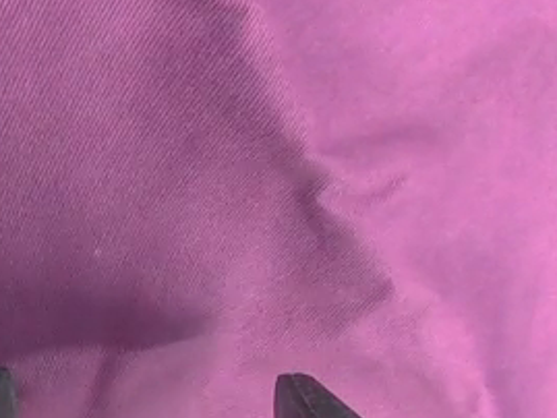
Estimate the distance from the camera to the spot at pixel (208, 404). Use a full sentence.
=> The depth of the spot at pixel (208, 404) is 16.4 centimetres.
How much distance separates the camera from the spot at pixel (553, 172)? Use a full sentence.
=> The spot at pixel (553, 172) lies at roughly 18.3 centimetres from the camera.
Estimate the distance from the camera to the spot at pixel (510, 288). Use a full sentence.
=> The spot at pixel (510, 288) appears at a camera distance of 19.1 centimetres.
How much distance separates the camera from the spot at pixel (210, 121)? Use a full sentence.
=> The depth at the spot at pixel (210, 121) is 14.1 centimetres.
